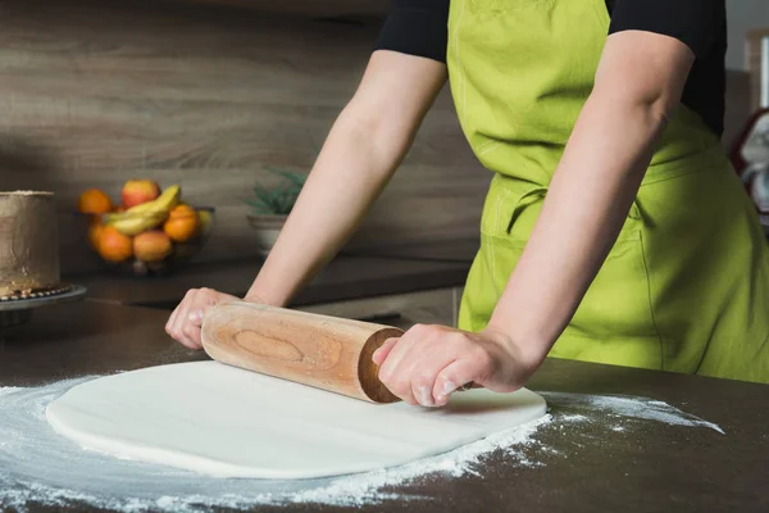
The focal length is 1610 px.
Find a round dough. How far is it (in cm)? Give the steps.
Position in the image: (269, 423)
Edges: (46, 412), (538, 416)
Size in the image = sqrt((538 - 46)^2 + (416 - 412)^2) = 492 px
Real size ≈ 50.8 cm
Distance = focal length * real size / size in the image = 1610 * 50.8 / 492 = 166.2 cm
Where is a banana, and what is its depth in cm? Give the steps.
Position in the image: (145, 213)
Edges: (115, 228), (181, 194)
Size in the image = sqrt((181 - 115)^2 + (228 - 194)^2) = 74 px
Real size ≈ 13.0 cm
Distance = focal length * real size / size in the image = 1610 * 13.0 / 74 = 282.8 cm
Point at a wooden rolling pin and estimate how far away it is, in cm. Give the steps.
Position in the image: (299, 346)
Edges: (204, 326), (396, 398)
Size in the image = sqrt((396 - 204)^2 + (398 - 326)^2) = 205 px
Real size ≈ 22.5 cm
Distance = focal length * real size / size in the image = 1610 * 22.5 / 205 = 176.7 cm
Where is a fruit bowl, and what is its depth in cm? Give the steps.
Position in the image: (145, 228)
Edges: (82, 219), (208, 235)
Size in the image = sqrt((208 - 82)^2 + (235 - 219)^2) = 127 px
Real size ≈ 22.4 cm
Distance = focal length * real size / size in the image = 1610 * 22.4 / 127 = 284.0 cm
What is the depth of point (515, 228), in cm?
213.9
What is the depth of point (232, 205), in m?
3.232
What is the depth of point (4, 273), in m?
1.995
